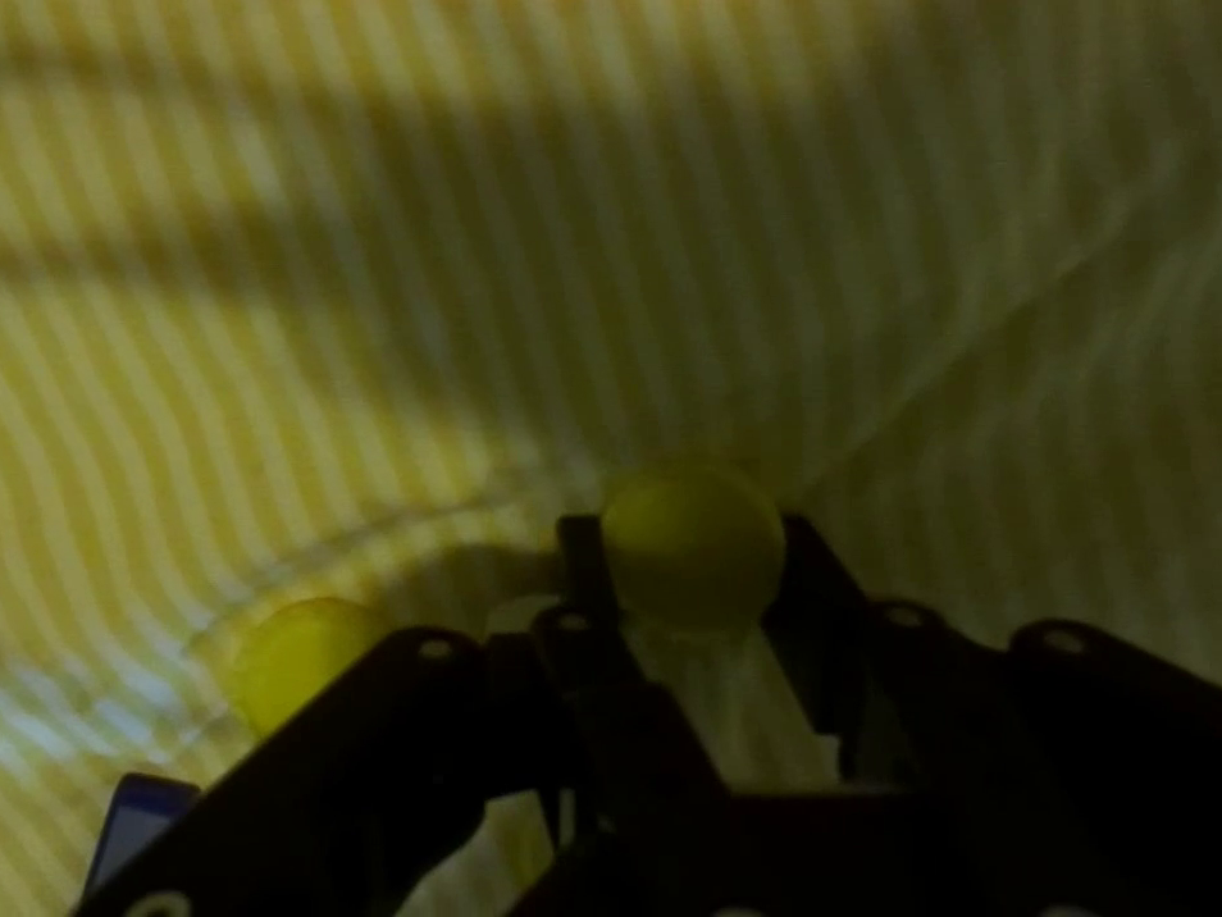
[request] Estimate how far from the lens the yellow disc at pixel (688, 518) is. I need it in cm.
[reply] 15.1 centimetres
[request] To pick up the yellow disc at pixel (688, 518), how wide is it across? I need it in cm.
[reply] 2.9 centimetres
